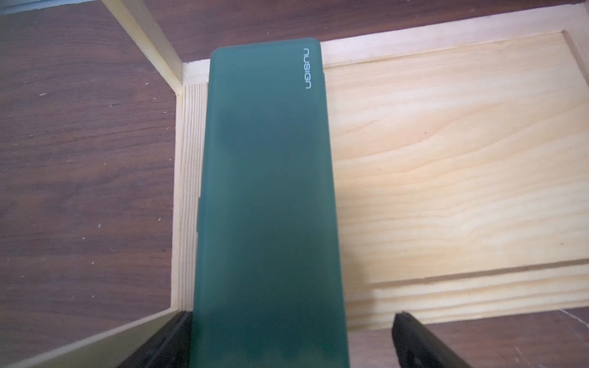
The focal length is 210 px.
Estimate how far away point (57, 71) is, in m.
0.193
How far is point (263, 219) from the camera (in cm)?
10.3
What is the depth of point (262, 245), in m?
0.099
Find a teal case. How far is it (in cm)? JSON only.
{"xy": [268, 317], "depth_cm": 8.9}
